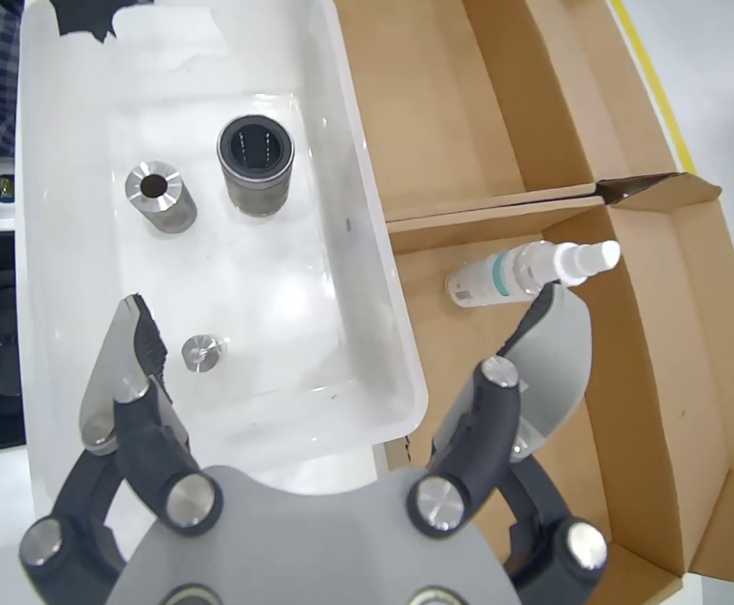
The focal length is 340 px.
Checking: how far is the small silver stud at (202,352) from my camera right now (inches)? 8.3
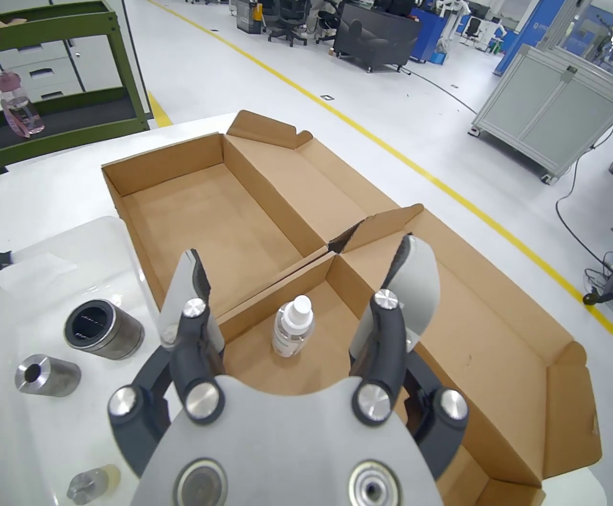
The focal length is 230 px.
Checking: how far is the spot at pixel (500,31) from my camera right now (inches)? 144.6
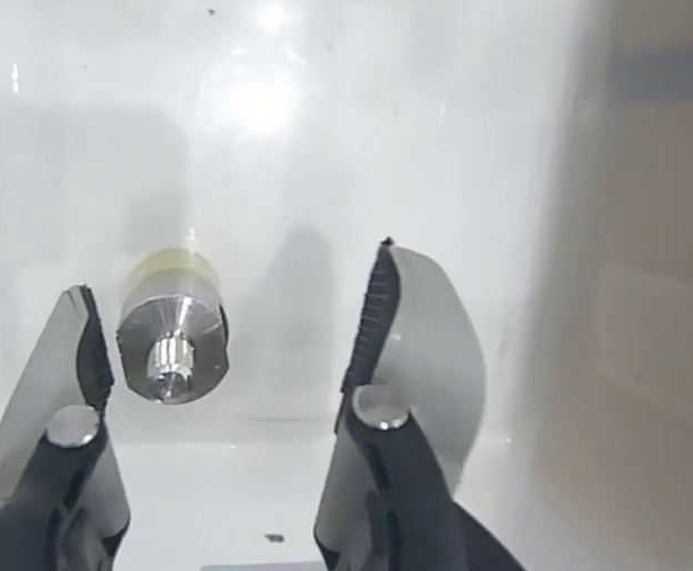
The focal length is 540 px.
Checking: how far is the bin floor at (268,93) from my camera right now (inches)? 5.4
